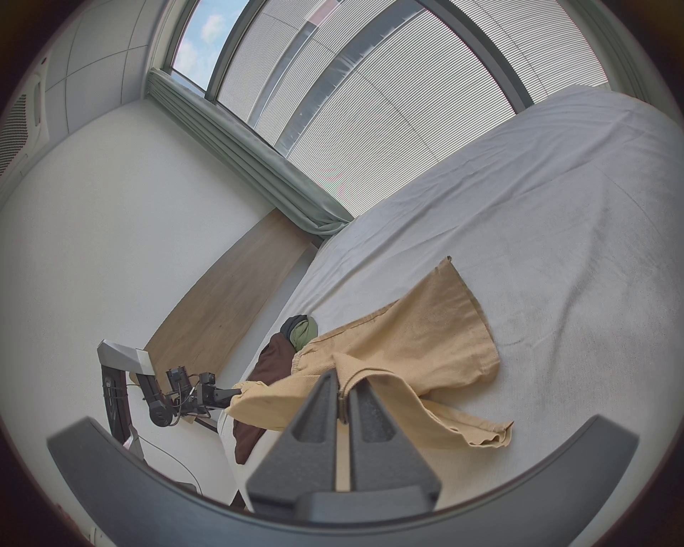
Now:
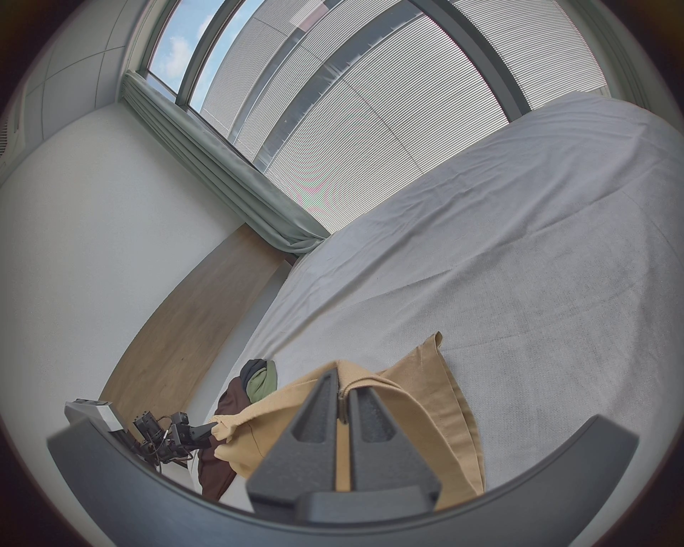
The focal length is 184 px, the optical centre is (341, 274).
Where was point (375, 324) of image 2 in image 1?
[403, 268]
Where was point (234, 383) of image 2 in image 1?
[276, 336]
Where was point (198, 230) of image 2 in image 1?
[233, 214]
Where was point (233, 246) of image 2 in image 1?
[266, 228]
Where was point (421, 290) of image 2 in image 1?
[436, 241]
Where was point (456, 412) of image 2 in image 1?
[464, 298]
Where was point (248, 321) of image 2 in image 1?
[280, 294]
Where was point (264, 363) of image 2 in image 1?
[305, 317]
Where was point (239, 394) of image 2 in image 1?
[282, 343]
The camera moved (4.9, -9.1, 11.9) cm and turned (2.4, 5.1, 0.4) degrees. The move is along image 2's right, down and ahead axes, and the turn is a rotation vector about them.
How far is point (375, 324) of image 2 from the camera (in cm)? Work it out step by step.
Same point in image 1: (403, 268)
Lens distortion: small
With the camera's turn undone = (403, 268) rotated by (-2.4, -5.1, -0.4) degrees = (385, 275)
Parallax in y = 275 - 324 = -49 px
Pixels from centre = 275 - 274 = 1 px
Depth = (focal length * move down - pixels from centre * move ahead) / parallax = (184 * (-9.1) - 1 * 11.9) / (-49) = (-1674.4 - 11.9) / (-49) = -1686.3 / (-49) = 34.4 cm
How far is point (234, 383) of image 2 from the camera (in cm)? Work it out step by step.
Same point in image 1: (276, 336)
Lens distortion: too large to triangulate
Depth by eye ~ 48.8 cm
